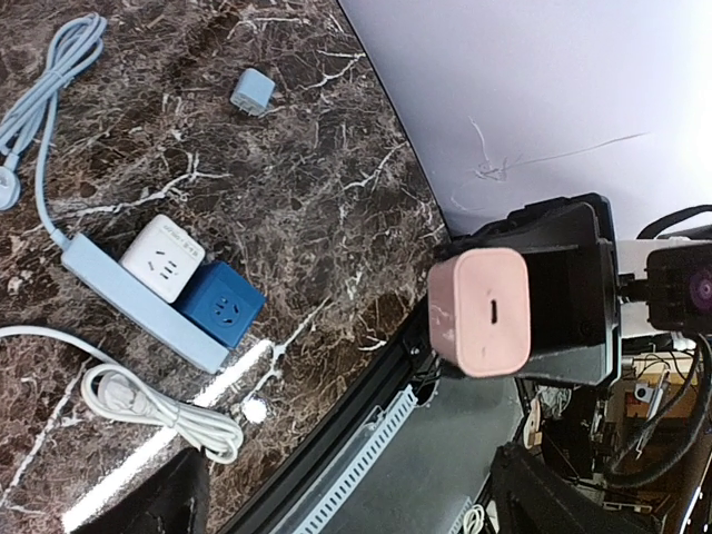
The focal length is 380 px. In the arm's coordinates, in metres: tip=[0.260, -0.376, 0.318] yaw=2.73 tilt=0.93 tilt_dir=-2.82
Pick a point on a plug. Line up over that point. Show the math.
Plug: at (164, 256)
Going straight down, the gripper lands at: (129, 368)
Error right in the image ≈ 0.022 m
Error up in the image ≈ 0.096 m
Image right, in the arm's axes = (cos(yaw), sin(yaw)) = (cos(2.73), sin(2.73)) = (-0.916, 0.400)
Image up, in the arm's axes = (-sin(yaw), cos(yaw)) = (-0.400, -0.916)
Move = error right × image right + error up × image up = 0.022 × (-0.916, 0.400) + 0.096 × (-0.400, -0.916) = (-0.059, -0.079) m
Target = tip + move = (0.260, -0.376) + (-0.059, -0.079) = (0.201, -0.455) m
Distance to move = √((-0.059)² + (-0.079)²) = 0.099 m
Already lined up (within 0.02 m)? 0.099 ≥ 0.02, so no
